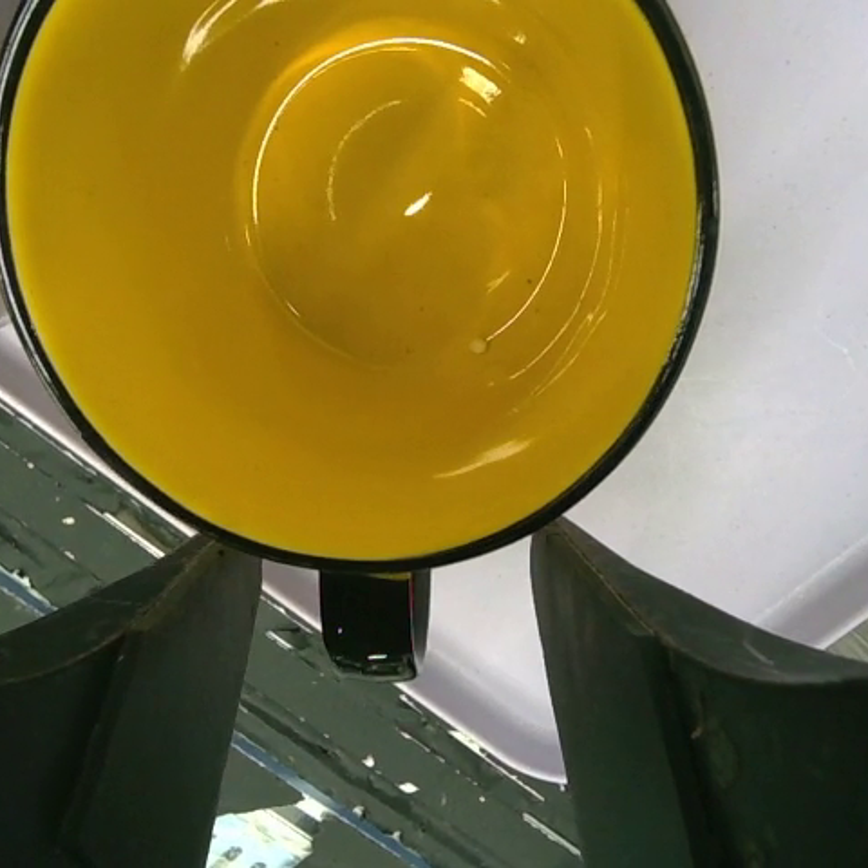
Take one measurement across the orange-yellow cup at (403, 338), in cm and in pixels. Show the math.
Actual size: about 8.4 cm
Edges: (22, 338), (691, 338)
Apparent size = 691 - 22 = 669 px
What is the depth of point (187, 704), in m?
0.10
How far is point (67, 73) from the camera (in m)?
0.09
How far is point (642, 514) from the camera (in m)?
0.19
